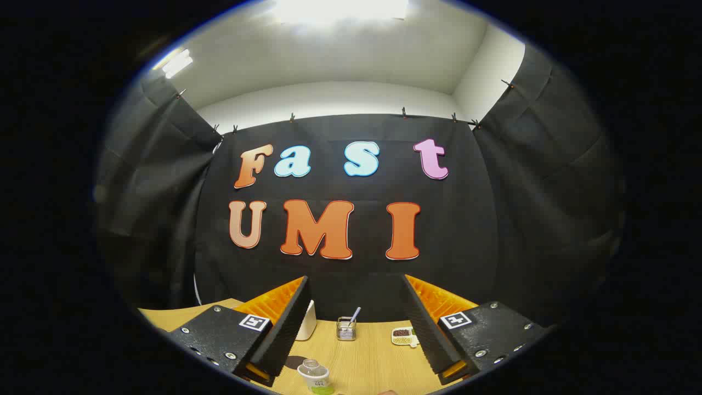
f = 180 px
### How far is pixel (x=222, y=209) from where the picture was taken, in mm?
It's about 903 millimetres away.

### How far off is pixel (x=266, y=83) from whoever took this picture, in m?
Estimated at 1.67 metres.

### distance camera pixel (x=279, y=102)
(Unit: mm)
It's 1624 millimetres away.

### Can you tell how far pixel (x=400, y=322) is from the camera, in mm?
622 millimetres from the camera.

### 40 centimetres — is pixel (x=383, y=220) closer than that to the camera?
no

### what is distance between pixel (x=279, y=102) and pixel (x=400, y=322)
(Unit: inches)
Looks like 97 inches.

